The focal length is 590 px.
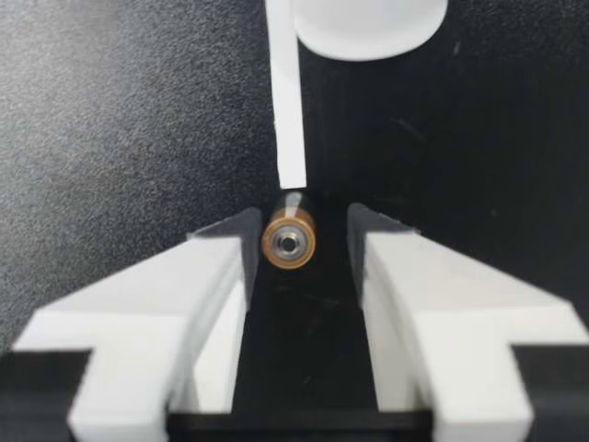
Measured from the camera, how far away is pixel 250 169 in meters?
0.19

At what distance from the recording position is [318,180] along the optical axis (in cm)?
19.5

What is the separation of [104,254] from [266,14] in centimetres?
9.6

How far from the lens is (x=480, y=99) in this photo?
0.19 m

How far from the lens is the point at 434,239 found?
19.7 centimetres

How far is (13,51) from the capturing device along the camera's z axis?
18.9cm

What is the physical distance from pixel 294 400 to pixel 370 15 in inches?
5.22

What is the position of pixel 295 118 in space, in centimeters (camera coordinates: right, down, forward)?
(0.1, -3.6, 19.0)

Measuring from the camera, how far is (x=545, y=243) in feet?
0.65

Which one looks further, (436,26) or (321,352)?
(321,352)

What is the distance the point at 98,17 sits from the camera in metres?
0.19

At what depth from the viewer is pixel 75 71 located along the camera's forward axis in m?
0.19

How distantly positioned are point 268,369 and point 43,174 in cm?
10.2

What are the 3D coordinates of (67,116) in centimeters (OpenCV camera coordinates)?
(-7.4, -3.7, 19.2)

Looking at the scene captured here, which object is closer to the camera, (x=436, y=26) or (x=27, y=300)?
(x=436, y=26)
